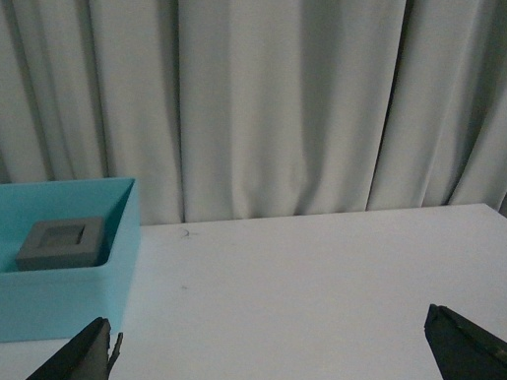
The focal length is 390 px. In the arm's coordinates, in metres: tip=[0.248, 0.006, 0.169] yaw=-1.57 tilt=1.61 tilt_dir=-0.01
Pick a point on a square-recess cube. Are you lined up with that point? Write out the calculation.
Square-recess cube: at (68, 242)
Going straight down, the gripper lands: below the picture
Offset right in the picture ≈ -0.200 m
Offset up in the picture ≈ 0.341 m
Picture right, in the arm's axes = (cos(yaw), sin(yaw)) = (cos(-1.57), sin(-1.57)) = (0.001, -1.000)
Picture up, in the arm's axes = (-sin(yaw), cos(yaw)) = (1.000, 0.001)
Move = offset right × picture right + offset up × picture up = -0.200 × (0.001, -1.000) + 0.341 × (1.000, 0.001) = (0.341, 0.200) m
New position = tip + move = (0.248, 0.006) + (0.341, 0.200) = (0.589, 0.206) m
Distance to move = √(0.341² + 0.200²) = 0.395 m
Lined up (within 0.02 m)? 0.395 ≥ 0.02, so no
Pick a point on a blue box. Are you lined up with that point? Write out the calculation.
Blue box: at (18, 314)
Going straight down, the gripper lands: below the picture
Offset right in the picture ≈ -0.235 m
Offset up in the picture ≈ 0.255 m
Picture right, in the arm's axes = (cos(yaw), sin(yaw)) = (cos(-1.57), sin(-1.57)) = (0.001, -1.000)
Picture up, in the arm's axes = (-sin(yaw), cos(yaw)) = (1.000, 0.001)
Move = offset right × picture right + offset up × picture up = -0.235 × (0.001, -1.000) + 0.255 × (1.000, 0.001) = (0.255, 0.235) m
New position = tip + move = (0.248, 0.006) + (0.255, 0.235) = (0.503, 0.241) m
Distance to move = √(0.255² + 0.235²) = 0.347 m
Lined up (within 0.02 m)? 0.347 ≥ 0.02, so no
